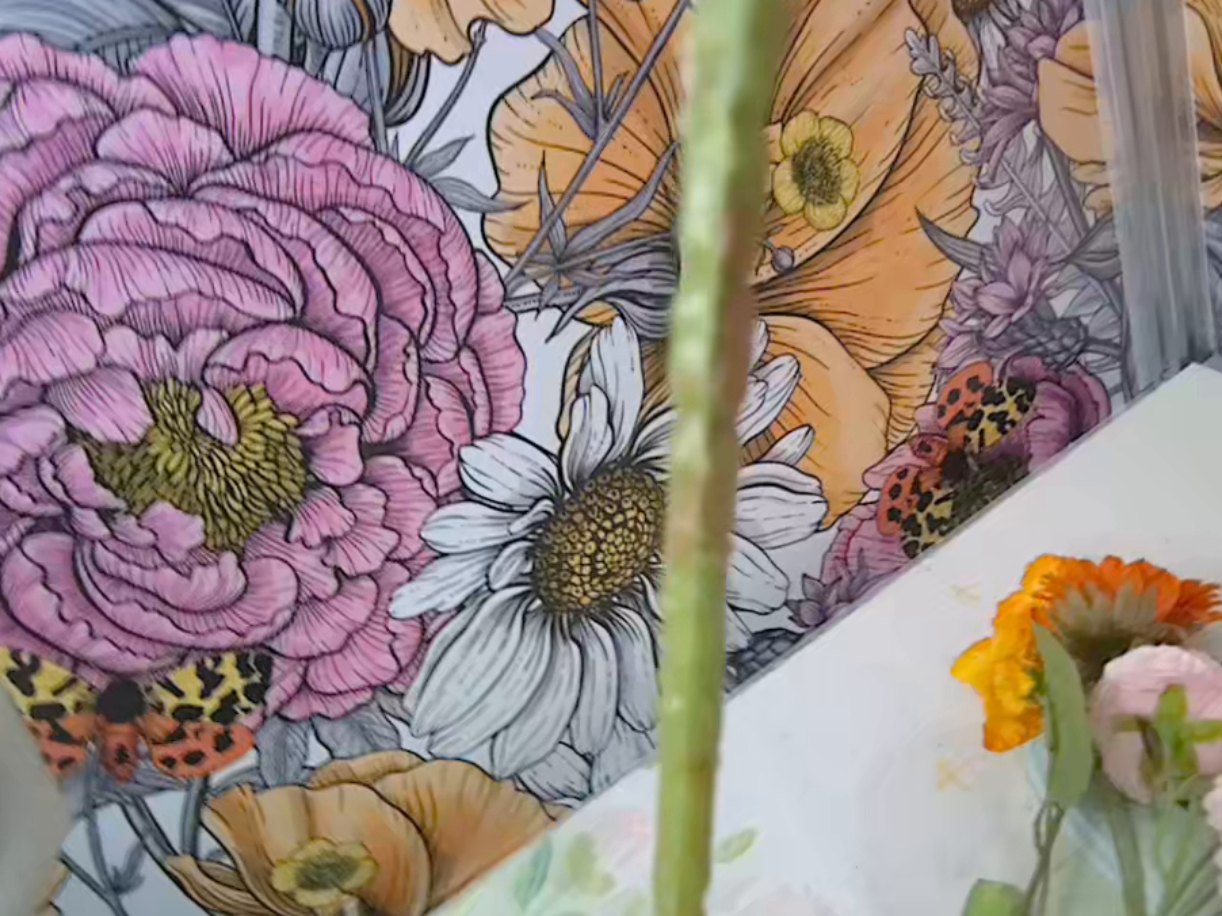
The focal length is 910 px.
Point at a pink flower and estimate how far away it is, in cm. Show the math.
Position in the image: (149, 382)
Endpoints: (78, 669), (199, 38)
Span in the image = √((199 - 78)² + (669 - 38)²) = 642 px
Real span ≈ 31.4 cm
Depth = focal length · real span / span in the image = 910 · 31.4 / 642 = 44.5 cm
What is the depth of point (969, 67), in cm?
55.9
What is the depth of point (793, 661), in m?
0.633
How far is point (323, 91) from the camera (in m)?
0.433
